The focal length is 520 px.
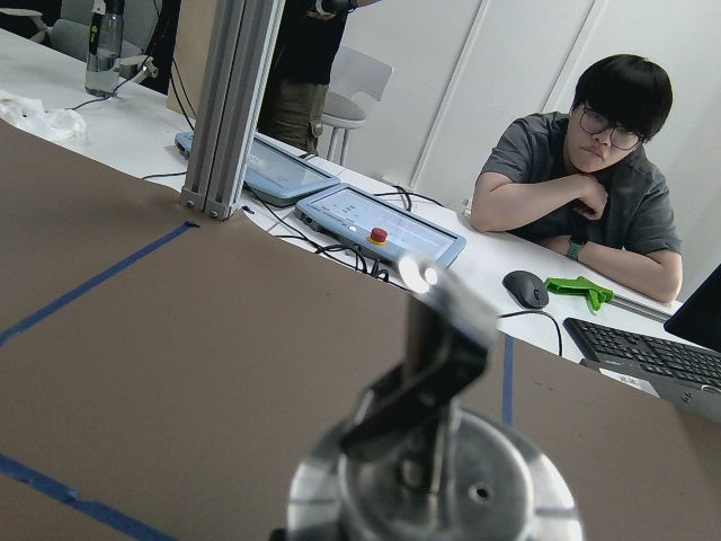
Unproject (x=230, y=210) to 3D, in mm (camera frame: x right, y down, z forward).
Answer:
(-159, -71, 632)

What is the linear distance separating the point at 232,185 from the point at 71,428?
13.44 inches

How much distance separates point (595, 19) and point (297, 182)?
1696 mm

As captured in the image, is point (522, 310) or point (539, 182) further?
point (539, 182)

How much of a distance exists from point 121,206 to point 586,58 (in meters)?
2.113

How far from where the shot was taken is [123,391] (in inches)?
14.95

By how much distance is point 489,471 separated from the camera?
0.197m

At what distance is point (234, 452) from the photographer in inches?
14.41

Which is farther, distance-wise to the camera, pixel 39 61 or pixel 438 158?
pixel 438 158

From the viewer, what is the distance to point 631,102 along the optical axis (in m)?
1.047

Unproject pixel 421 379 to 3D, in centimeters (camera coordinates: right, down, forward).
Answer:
(2.0, 3.8, 17.7)

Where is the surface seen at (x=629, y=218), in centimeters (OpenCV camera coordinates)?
(63.0, -12.0, 122.7)

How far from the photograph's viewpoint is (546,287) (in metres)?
1.045

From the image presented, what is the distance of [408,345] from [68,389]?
293mm

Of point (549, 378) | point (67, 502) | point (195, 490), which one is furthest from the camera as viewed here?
point (549, 378)

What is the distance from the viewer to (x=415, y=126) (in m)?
2.405

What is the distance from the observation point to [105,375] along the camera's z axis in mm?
386

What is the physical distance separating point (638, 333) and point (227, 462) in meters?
0.901

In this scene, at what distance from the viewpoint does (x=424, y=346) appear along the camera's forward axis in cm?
17.7

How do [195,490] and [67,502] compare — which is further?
[195,490]

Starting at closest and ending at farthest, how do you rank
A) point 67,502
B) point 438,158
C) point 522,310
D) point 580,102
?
point 67,502 < point 522,310 < point 580,102 < point 438,158

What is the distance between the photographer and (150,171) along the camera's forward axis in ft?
3.084

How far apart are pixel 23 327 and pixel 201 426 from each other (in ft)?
0.533
